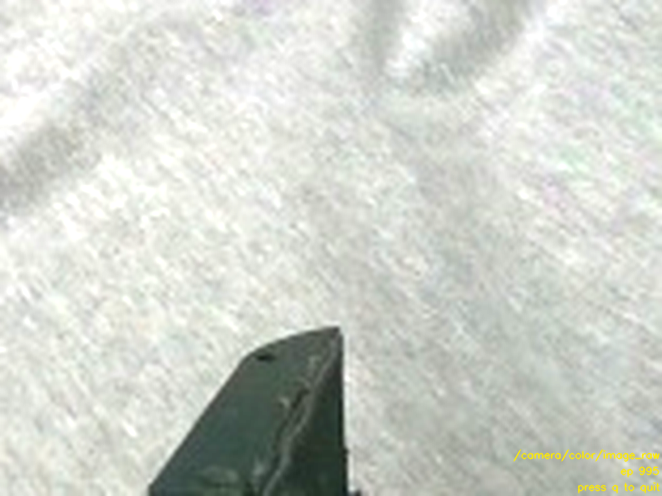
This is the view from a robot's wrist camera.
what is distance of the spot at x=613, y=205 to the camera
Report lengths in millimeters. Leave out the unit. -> 162
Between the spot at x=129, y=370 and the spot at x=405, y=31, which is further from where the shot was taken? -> spot at x=405, y=31
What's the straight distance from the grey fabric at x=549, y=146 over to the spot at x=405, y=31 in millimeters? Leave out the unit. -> 42
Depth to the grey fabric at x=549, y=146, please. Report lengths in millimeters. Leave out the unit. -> 173
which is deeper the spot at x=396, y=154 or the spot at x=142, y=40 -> spot at x=142, y=40
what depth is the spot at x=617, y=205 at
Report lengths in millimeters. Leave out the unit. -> 162
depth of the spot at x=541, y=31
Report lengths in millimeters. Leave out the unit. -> 194
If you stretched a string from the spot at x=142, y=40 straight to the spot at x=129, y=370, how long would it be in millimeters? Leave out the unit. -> 78
